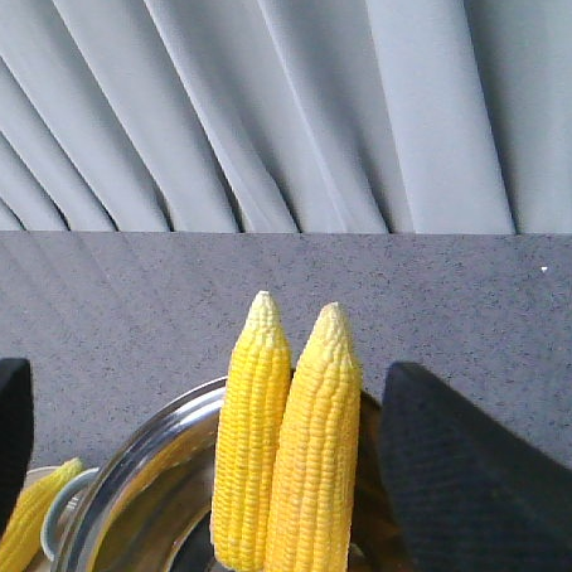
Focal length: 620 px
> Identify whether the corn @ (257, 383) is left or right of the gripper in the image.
Right, I think.
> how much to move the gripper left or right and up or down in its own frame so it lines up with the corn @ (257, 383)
It's 0.032 m right and 0.144 m down in the gripper's frame.
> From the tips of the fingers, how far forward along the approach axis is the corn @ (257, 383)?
About 0.230 m along the axis.
